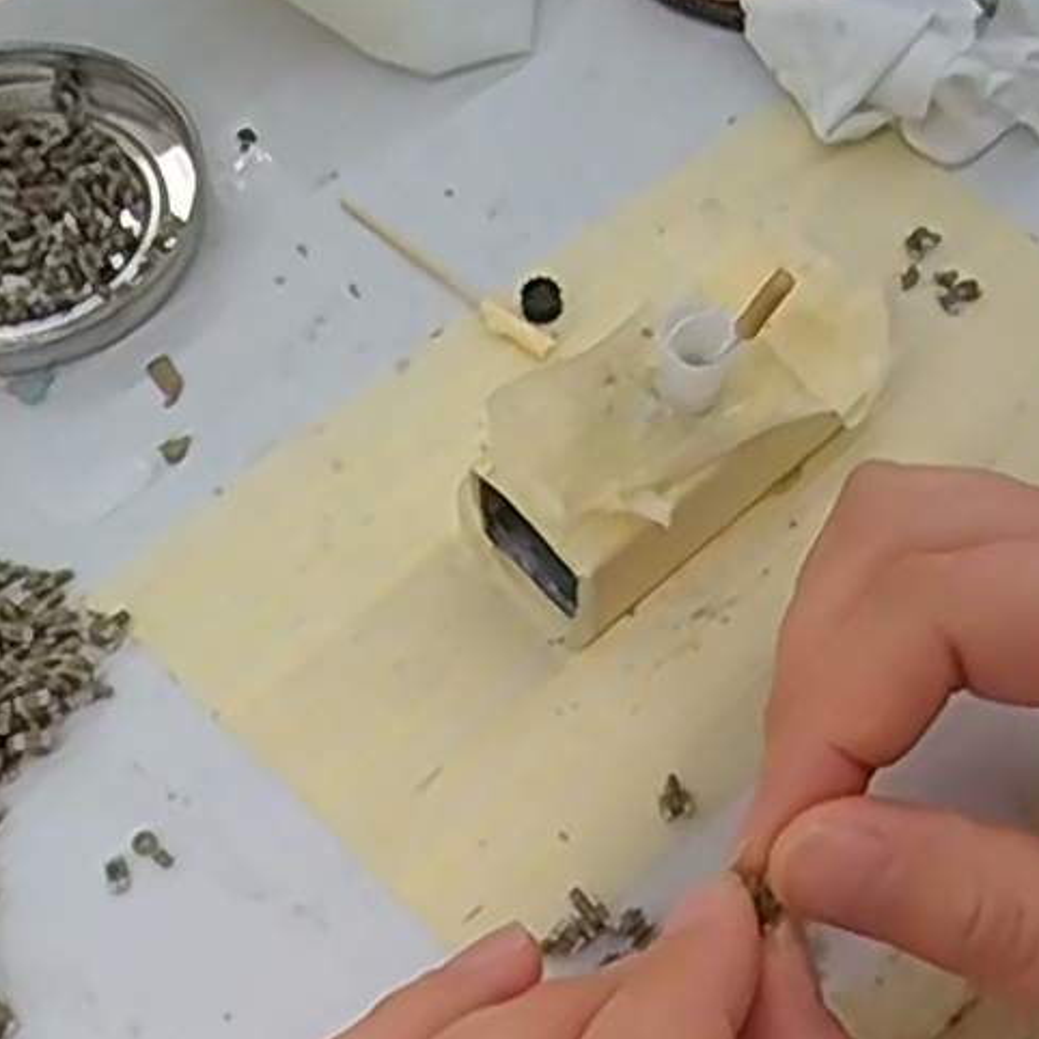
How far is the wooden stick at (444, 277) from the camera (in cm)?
29.3
